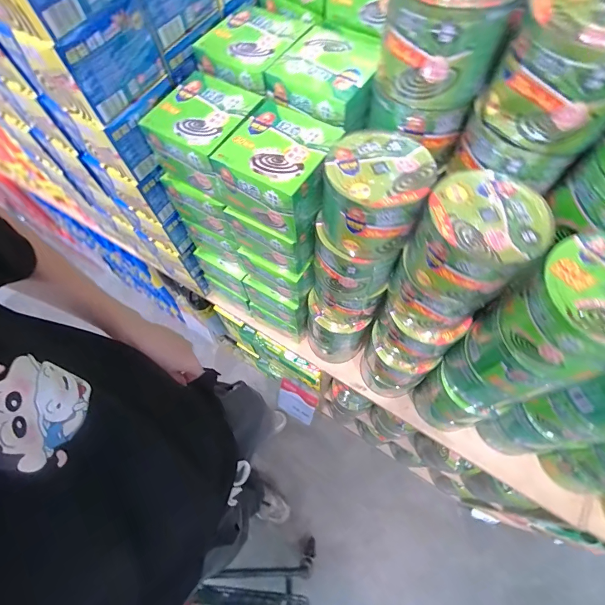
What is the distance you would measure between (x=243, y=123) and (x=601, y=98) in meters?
0.408

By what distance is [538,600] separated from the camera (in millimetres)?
1249

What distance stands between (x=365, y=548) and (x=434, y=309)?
116.6 centimetres

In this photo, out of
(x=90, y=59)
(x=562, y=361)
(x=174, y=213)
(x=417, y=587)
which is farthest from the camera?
(x=417, y=587)

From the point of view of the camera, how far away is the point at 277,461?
1485 millimetres

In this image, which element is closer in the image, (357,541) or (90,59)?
(90,59)

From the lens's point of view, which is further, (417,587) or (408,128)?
(417,587)

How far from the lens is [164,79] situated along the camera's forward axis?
51.1 centimetres

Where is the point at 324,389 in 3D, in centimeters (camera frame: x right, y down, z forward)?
(7.2, 28.0, 109.4)

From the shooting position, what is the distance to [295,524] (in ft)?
4.338

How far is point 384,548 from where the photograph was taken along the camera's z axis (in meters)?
1.239

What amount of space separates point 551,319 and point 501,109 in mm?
242

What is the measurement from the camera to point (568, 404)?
52.3 centimetres

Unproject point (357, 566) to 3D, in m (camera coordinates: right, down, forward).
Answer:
(0.196, 0.942, 1.216)

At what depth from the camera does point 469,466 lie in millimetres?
820

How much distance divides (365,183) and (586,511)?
2.634 ft

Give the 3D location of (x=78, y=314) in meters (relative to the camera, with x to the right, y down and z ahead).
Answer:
(-0.272, 0.015, 0.414)

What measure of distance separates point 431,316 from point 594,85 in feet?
0.994

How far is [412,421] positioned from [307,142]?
644 millimetres

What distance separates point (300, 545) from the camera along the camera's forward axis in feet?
4.151

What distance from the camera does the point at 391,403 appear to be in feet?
2.634

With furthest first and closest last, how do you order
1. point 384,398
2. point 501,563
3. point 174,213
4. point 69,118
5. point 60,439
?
point 501,563, point 384,398, point 174,213, point 69,118, point 60,439

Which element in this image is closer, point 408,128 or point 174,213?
point 408,128
